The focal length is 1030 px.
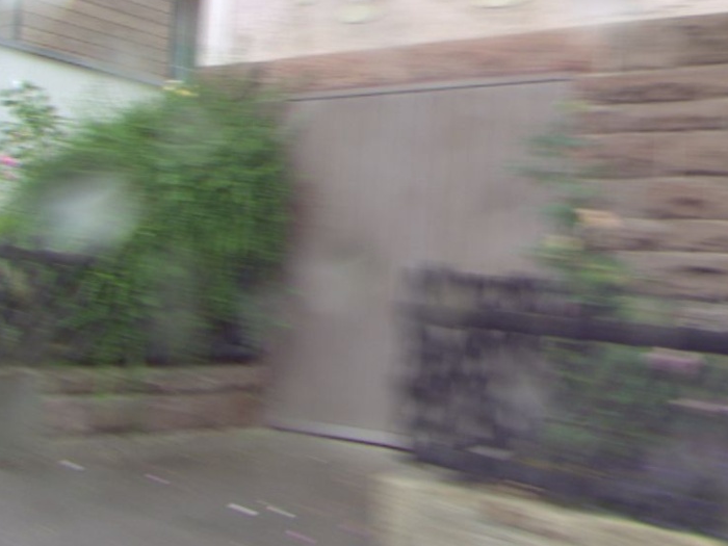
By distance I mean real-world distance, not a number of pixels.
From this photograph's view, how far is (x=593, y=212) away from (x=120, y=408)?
11.3 feet

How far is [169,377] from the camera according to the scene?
702 cm

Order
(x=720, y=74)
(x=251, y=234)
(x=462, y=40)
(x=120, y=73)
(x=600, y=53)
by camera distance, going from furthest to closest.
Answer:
(x=120, y=73) → (x=251, y=234) → (x=462, y=40) → (x=600, y=53) → (x=720, y=74)

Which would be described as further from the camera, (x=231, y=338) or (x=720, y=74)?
(x=231, y=338)

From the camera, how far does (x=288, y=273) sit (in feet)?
24.4

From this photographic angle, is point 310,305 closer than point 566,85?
No

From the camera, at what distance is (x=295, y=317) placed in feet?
24.2

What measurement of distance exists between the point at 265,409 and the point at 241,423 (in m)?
0.19

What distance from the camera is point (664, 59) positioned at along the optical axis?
18.4 feet

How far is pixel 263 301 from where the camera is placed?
756 cm

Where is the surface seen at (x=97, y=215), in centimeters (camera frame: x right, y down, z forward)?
(-162, -34, 691)

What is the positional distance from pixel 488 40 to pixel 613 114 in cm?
103

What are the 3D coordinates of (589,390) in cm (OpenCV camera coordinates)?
(104, 52, 465)

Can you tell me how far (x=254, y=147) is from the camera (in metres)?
7.20

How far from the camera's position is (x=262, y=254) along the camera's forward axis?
24.0 feet

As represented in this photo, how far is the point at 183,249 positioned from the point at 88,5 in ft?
24.9

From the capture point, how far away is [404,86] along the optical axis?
6840 mm

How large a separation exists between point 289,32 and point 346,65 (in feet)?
2.37

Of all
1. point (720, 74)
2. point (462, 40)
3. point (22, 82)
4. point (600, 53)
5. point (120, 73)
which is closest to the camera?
point (720, 74)

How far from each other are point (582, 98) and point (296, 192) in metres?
2.32

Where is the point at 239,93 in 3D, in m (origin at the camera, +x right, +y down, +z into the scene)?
(-0.83, -1.21, 7.57)

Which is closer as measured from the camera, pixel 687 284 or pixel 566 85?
pixel 687 284

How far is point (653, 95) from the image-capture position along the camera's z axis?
557cm
